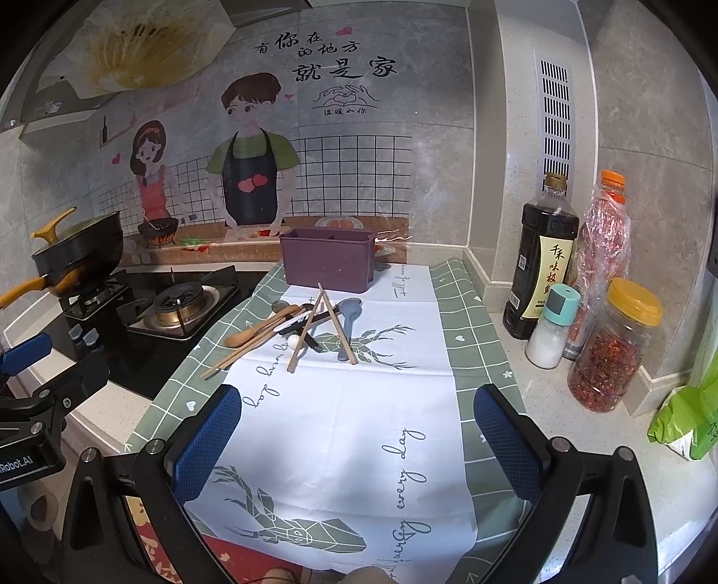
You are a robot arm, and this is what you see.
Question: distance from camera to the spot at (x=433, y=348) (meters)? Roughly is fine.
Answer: approx. 0.39 meters

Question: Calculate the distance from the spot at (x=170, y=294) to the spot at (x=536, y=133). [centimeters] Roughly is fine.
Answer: approx. 74 centimeters

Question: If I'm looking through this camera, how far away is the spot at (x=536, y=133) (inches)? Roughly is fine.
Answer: approx. 12 inches

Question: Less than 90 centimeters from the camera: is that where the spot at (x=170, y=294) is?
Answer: yep

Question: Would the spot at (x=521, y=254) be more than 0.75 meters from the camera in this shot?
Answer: nope

